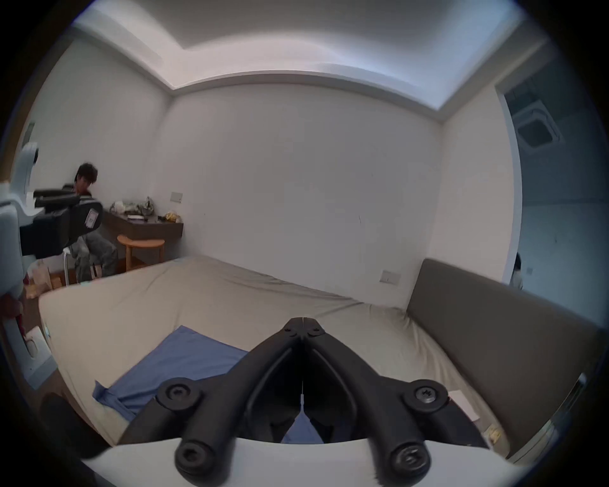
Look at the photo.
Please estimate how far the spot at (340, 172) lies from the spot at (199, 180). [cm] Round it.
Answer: Roughly 133 cm in a straight line.
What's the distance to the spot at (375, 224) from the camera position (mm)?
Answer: Roughly 1374 mm.
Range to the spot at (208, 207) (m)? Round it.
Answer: It's roughly 1.50 m from the lens.
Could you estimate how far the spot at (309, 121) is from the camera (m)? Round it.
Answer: About 1.35 m.
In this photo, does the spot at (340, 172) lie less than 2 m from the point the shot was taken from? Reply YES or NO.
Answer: YES.
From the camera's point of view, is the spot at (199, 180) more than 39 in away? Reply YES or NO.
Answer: YES.
